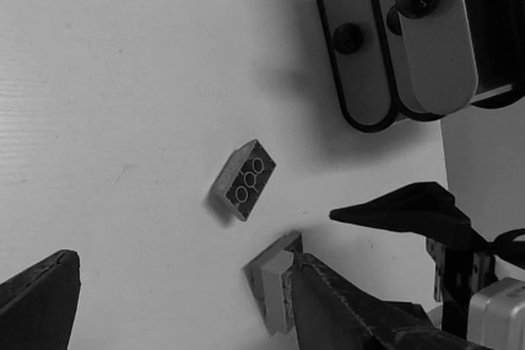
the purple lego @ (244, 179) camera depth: 39 cm.
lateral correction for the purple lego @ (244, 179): Right.
